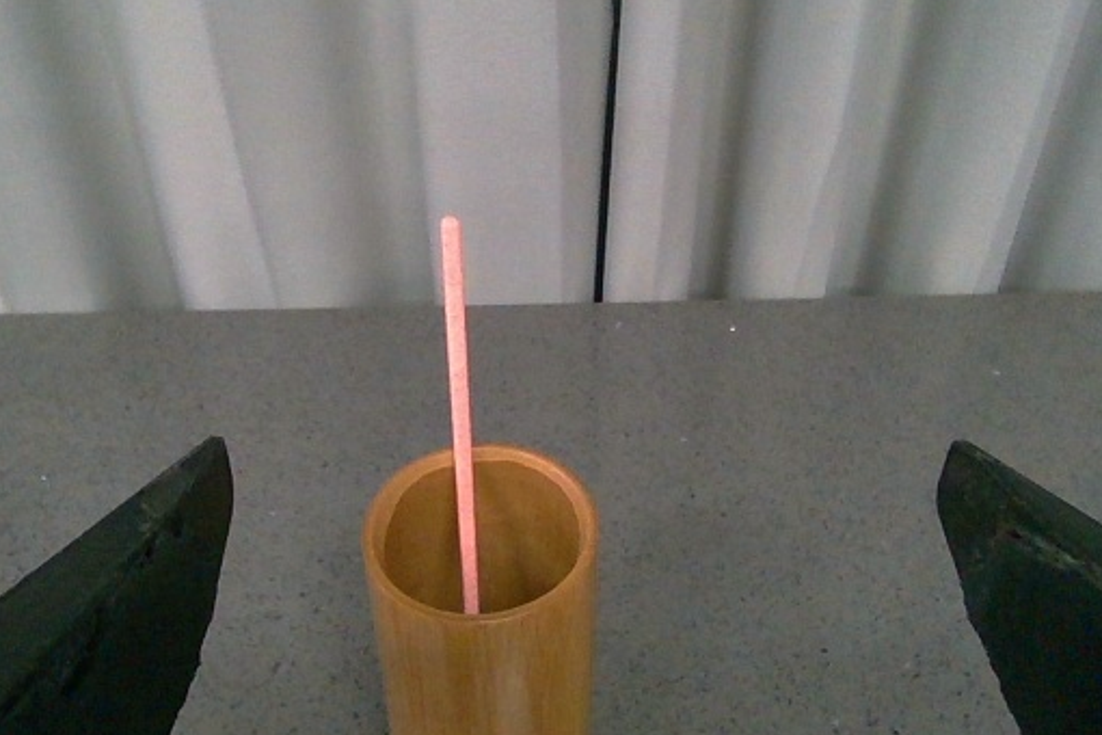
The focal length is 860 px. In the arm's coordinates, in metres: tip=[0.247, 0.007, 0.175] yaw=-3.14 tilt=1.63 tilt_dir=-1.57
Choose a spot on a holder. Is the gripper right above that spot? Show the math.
Holder: at (480, 627)
Spot straight below the gripper: below the picture
Gap right in the picture ≈ -0.018 m
Gap up in the picture ≈ 0.104 m
Picture right, in the arm's axes = (cos(yaw), sin(yaw)) = (cos(-3.14), sin(-3.14)) = (-1.000, -0.002)
Picture up, in the arm's axes = (-sin(yaw), cos(yaw)) = (0.002, -1.000)
Move = gap right × picture right + gap up × picture up = -0.018 × (-1.000, -0.002) + 0.104 × (0.002, -1.000) = (0.018, -0.104) m
New position = tip + move = (0.247, 0.007) + (0.018, -0.104) = (0.265, -0.097) m
Length of the move = √(0.018² + (-0.104)²) = 0.106 m
Lined up (within 0.02 m)? 0.106 ≥ 0.02, so no
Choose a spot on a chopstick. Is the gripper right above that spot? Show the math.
Chopstick: at (459, 401)
Spot straight below the gripper: below the picture
Gap right in the picture ≈ -0.027 m
Gap up in the picture ≈ 0.179 m
Picture right, in the arm's axes = (cos(yaw), sin(yaw)) = (cos(-3.14), sin(-3.14)) = (-1.000, -0.002)
Picture up, in the arm's axes = (-sin(yaw), cos(yaw)) = (0.002, -1.000)
Move = gap right × picture right + gap up × picture up = -0.027 × (-1.000, -0.002) + 0.179 × (0.002, -1.000) = (0.027, -0.179) m
New position = tip + move = (0.247, 0.007) + (0.027, -0.179) = (0.274, -0.172) m
Length of the move = √(0.027² + (-0.179)²) = 0.181 m
Lined up (within 0.02 m)? 0.181 ≥ 0.02, so no
